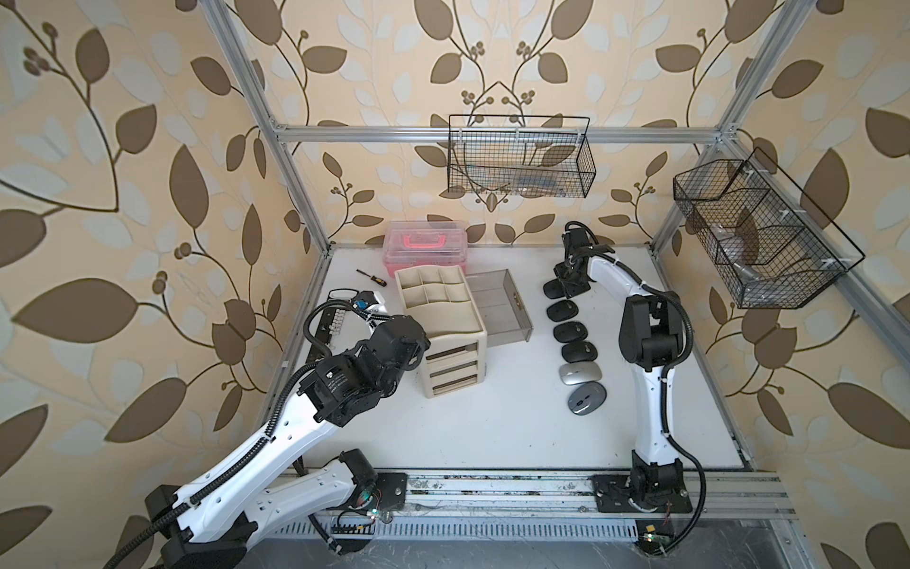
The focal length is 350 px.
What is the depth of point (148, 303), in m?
0.599
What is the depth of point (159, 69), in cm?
62.2
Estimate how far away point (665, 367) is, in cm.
62.8
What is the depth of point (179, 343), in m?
0.666
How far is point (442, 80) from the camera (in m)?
0.855
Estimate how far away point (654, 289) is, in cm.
62.5
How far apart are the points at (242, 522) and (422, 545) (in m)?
0.365
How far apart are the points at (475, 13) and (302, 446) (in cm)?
87.8
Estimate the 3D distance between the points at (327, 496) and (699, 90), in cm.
120.1
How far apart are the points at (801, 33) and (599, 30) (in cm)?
42.4
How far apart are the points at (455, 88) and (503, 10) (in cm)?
18.7
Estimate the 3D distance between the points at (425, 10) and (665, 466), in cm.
104.2
